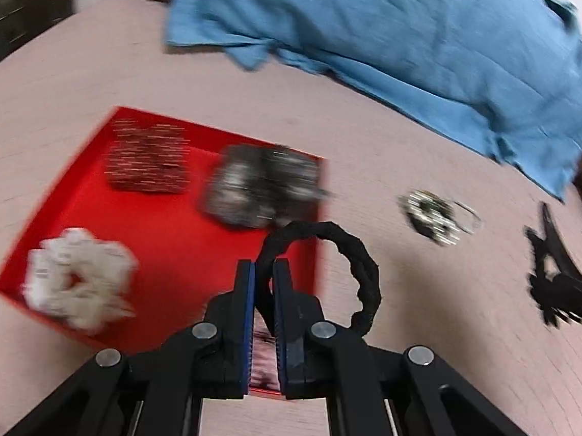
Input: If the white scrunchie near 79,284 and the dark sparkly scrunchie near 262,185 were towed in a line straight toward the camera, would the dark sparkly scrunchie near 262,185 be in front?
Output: No.
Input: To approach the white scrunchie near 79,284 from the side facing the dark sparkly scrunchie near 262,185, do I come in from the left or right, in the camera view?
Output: Right.
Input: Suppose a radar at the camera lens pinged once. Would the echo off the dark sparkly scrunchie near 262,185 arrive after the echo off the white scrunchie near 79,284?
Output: Yes.
